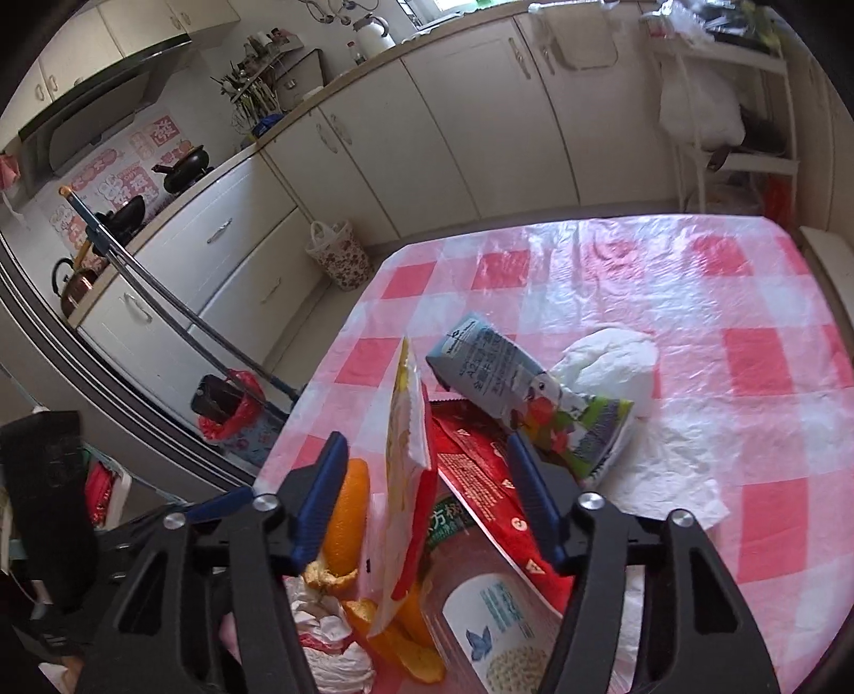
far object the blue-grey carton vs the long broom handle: the long broom handle
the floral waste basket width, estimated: 20 cm
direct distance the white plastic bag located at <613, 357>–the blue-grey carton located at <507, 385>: 6 cm
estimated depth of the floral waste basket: 128 cm
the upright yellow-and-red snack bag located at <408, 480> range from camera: 10 cm
